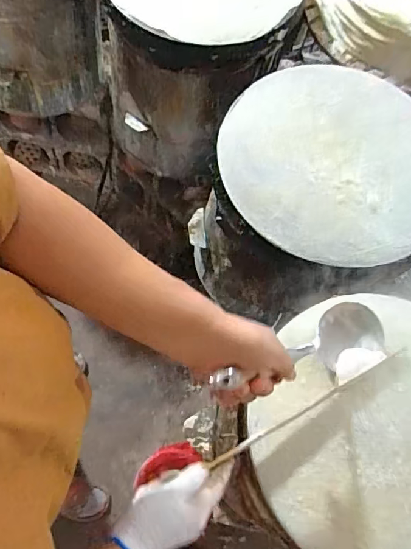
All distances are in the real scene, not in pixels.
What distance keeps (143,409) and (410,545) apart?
87.4cm

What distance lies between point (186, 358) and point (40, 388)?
0.137m

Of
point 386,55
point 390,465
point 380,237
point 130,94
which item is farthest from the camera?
point 130,94

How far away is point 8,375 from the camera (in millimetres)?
247

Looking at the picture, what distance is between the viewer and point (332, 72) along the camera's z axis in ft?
2.400

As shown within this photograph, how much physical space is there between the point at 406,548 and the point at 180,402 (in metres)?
0.825

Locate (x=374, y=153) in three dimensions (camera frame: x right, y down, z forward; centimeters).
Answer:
(23.0, -16.7, 67.8)

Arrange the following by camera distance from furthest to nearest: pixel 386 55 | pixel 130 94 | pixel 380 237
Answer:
pixel 130 94, pixel 386 55, pixel 380 237

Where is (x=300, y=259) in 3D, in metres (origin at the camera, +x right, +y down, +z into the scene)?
(0.125, -0.016, 0.646)

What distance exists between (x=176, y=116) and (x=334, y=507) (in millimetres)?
736

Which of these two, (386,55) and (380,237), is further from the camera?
(386,55)

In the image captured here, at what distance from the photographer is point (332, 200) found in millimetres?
668

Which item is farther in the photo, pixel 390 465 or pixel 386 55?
pixel 386 55

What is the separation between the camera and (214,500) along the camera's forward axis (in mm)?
467

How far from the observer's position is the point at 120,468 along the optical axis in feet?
3.934

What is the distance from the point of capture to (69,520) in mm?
1070

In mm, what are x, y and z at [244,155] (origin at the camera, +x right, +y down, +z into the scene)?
(48, -172, 678)

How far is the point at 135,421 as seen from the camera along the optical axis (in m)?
1.258

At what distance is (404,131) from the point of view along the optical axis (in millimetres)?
686

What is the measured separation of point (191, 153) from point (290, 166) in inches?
14.19

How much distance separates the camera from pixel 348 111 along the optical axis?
0.700 meters

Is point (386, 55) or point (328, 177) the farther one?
point (386, 55)

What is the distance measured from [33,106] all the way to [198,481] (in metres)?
0.985
